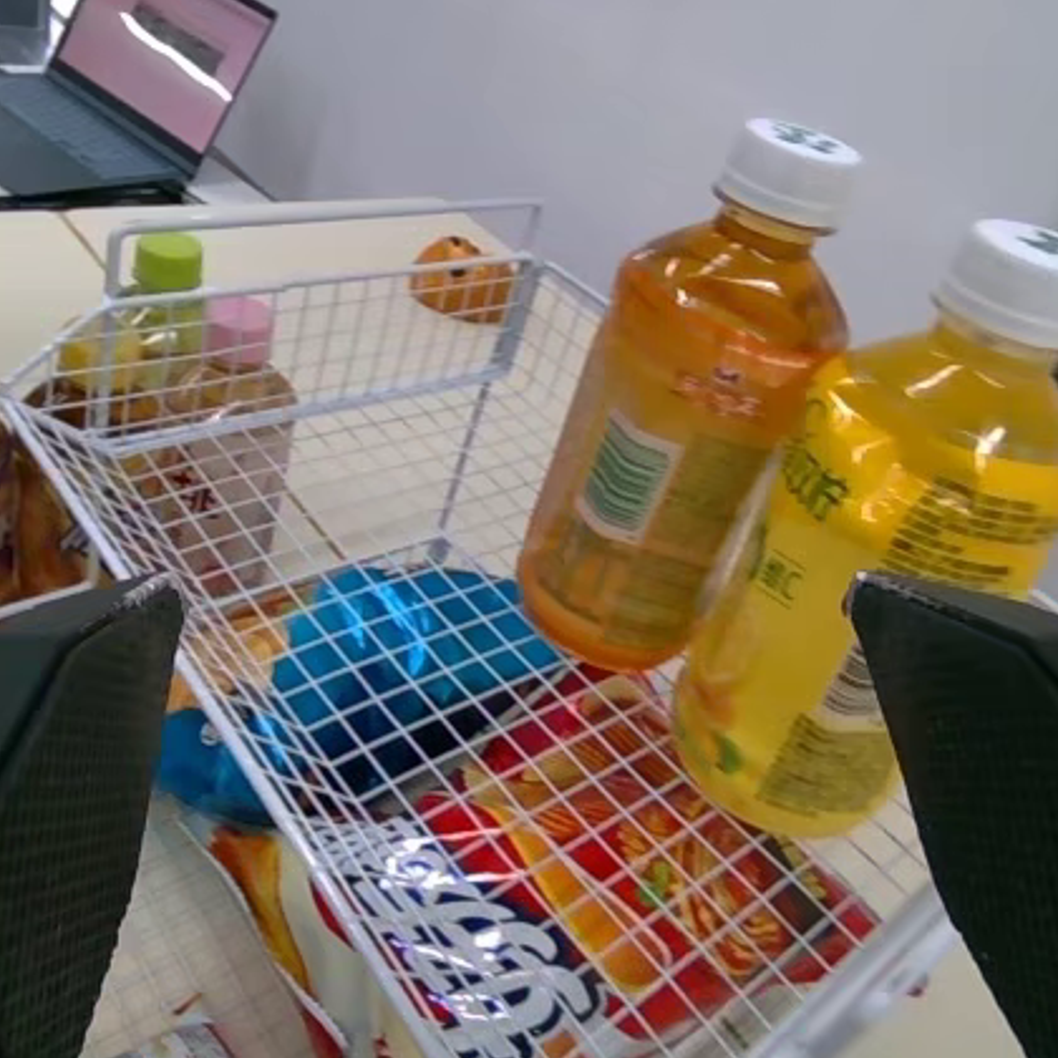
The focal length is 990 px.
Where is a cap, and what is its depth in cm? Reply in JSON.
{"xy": [787, 170], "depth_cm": 21.8}
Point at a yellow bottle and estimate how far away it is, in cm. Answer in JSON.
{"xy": [933, 464], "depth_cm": 19.6}
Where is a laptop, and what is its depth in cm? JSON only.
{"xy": [137, 86], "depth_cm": 112.3}
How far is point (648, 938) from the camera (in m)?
0.283
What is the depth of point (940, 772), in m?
0.087
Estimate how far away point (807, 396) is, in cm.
22.1
